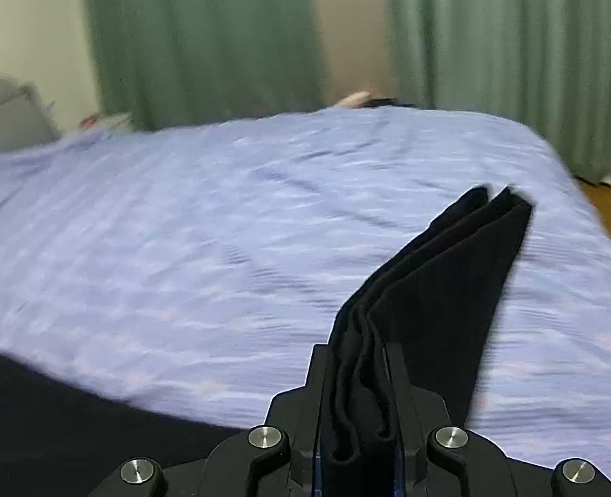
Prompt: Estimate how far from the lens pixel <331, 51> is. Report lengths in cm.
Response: Looks like 177.8 cm.

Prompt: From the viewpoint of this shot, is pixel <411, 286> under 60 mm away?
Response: no

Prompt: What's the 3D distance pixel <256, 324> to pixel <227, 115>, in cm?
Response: Best guess: 184.4 cm.

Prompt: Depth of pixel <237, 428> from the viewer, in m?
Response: Roughly 0.346 m.

